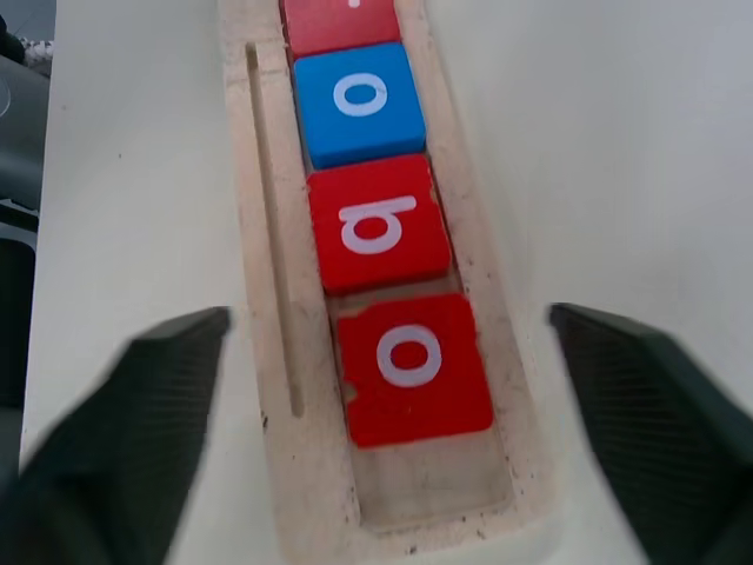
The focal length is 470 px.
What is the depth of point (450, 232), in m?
0.112
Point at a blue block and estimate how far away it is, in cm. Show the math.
Pixel: (359, 105)
Edge pixels: (302, 115), (416, 95)
Span in the image = sqrt((416 - 302)^2 + (115 - 95)^2) = 116 px
Actual span ≈ 3.0 cm
Depth = focal length * actual span / span in the image = 470 * 3.0 / 116 = 12.2 cm
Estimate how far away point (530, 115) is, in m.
0.133
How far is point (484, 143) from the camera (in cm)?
13.1
